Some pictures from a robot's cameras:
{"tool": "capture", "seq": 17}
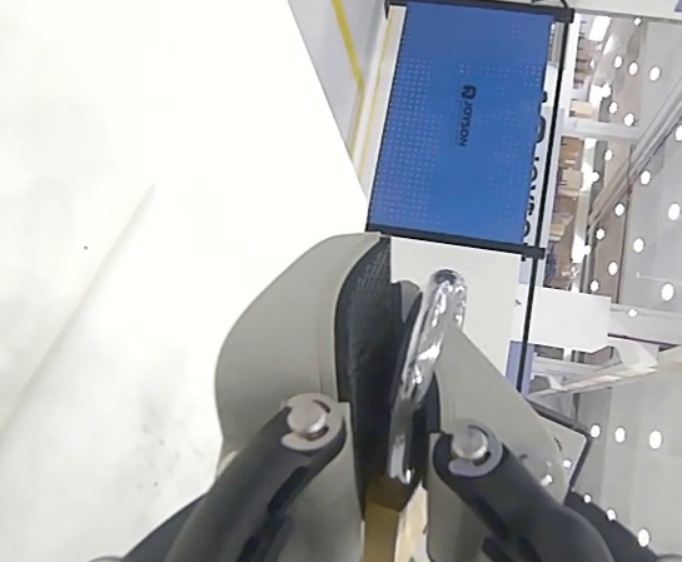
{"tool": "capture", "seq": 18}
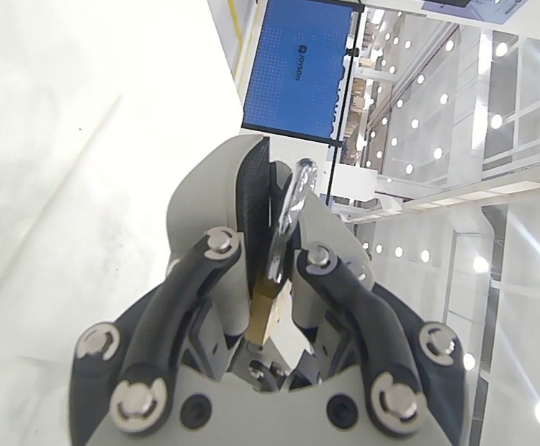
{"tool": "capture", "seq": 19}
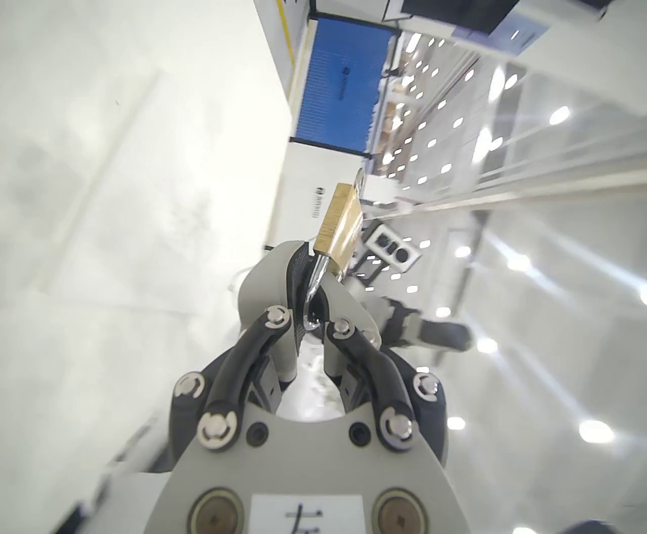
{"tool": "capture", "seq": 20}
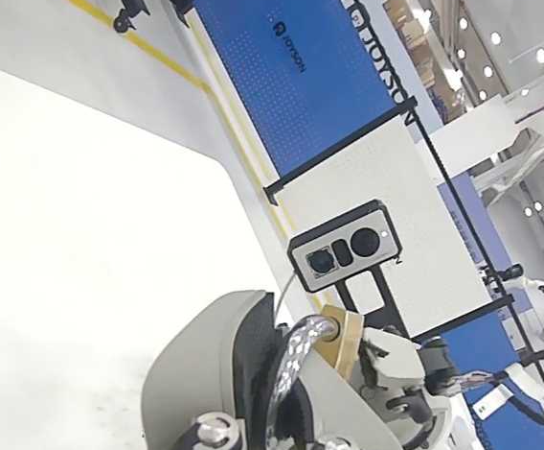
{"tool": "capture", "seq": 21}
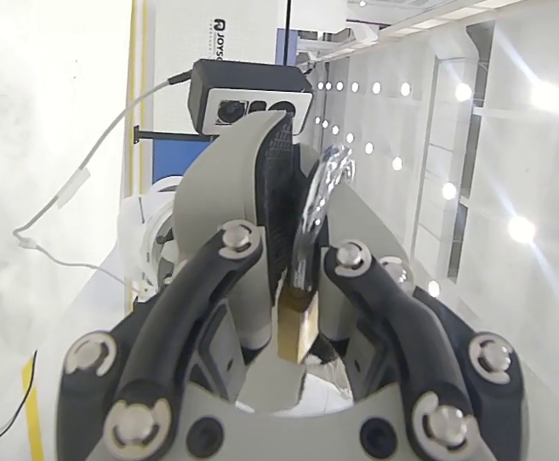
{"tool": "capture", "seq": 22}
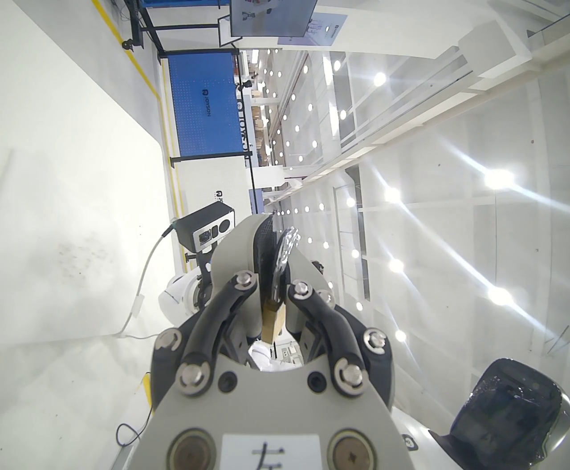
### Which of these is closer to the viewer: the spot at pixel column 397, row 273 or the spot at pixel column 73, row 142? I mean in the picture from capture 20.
the spot at pixel column 73, row 142

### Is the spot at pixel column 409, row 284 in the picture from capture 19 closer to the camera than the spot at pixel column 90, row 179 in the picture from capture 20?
nope

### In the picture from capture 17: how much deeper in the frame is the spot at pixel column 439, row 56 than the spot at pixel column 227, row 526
3.51 metres

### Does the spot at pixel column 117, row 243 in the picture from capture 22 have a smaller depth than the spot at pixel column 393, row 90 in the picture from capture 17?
yep

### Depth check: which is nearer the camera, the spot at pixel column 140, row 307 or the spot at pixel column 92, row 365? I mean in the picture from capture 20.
the spot at pixel column 92, row 365

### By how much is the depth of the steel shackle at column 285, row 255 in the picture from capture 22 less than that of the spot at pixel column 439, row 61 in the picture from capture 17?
3.45 metres

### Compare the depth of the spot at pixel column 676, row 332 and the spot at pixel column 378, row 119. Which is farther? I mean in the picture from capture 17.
the spot at pixel column 676, row 332

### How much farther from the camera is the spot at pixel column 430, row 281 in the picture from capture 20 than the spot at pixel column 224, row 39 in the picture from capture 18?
0.42 metres

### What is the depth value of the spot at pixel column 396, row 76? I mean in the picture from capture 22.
3.87 metres

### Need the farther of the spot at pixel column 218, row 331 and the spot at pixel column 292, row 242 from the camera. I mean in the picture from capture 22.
the spot at pixel column 292, row 242

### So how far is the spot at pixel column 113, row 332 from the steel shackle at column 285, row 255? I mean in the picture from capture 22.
0.40 metres

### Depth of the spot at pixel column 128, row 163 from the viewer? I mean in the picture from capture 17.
0.28 metres

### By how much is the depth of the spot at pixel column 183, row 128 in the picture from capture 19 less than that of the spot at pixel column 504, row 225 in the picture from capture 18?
5.42 metres

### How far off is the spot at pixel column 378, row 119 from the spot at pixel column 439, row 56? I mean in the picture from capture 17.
0.54 metres

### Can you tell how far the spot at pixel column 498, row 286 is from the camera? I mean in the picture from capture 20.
2.87 metres

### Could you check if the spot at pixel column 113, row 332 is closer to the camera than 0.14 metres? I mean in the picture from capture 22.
nope

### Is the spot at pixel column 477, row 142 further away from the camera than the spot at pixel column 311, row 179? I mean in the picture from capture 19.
yep

